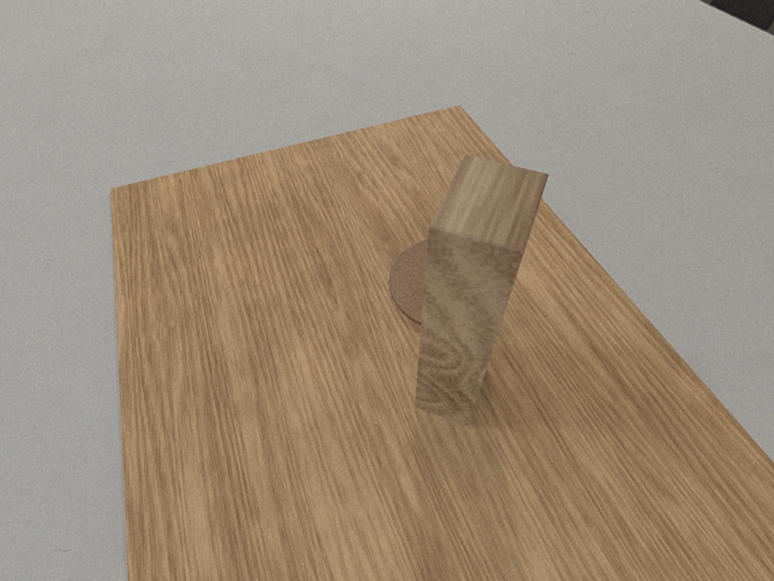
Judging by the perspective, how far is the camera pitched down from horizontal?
53°.
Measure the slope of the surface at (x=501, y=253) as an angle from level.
89°.
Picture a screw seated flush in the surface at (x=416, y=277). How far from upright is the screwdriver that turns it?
0°.
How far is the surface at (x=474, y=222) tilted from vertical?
90°.
